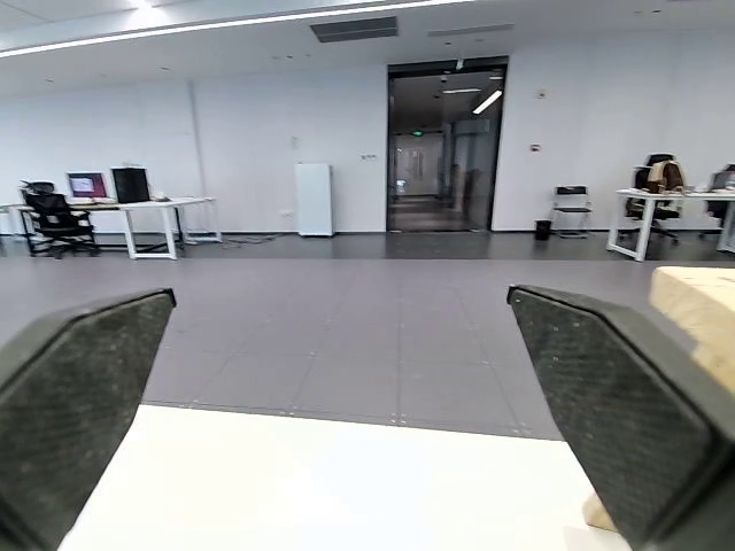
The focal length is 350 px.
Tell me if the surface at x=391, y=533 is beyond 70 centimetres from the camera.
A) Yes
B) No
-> B)
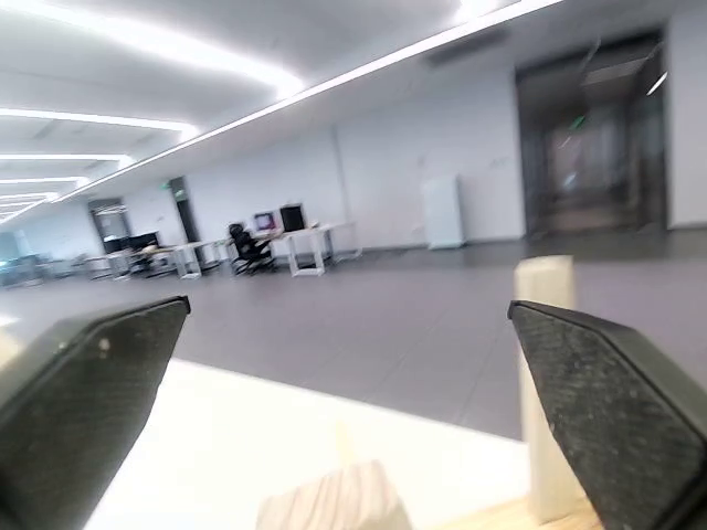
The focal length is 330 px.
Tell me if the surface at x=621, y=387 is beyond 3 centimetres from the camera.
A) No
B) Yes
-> B)
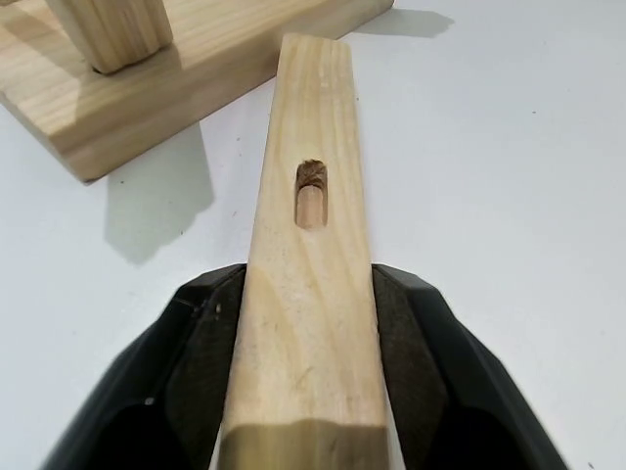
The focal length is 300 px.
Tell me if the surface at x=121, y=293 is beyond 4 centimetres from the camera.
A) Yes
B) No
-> A)
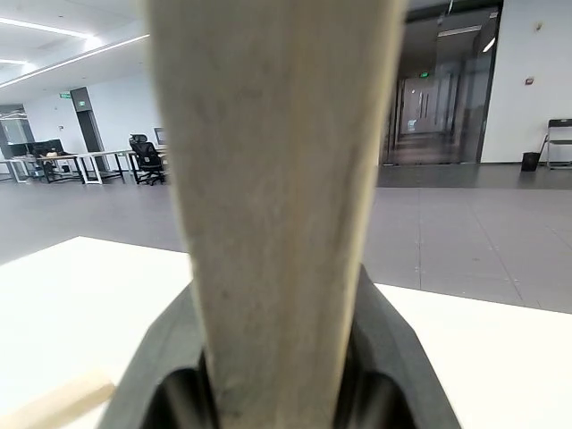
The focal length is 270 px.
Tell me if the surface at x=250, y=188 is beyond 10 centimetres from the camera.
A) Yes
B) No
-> B)
